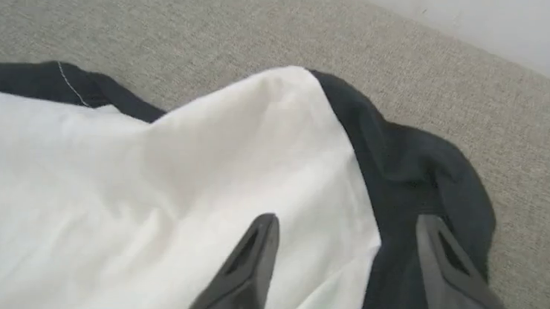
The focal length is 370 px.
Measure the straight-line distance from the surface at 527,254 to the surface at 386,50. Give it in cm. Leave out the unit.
14.5
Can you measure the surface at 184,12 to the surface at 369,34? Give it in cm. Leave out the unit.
11.6
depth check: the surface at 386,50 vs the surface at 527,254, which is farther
surface at 386,50
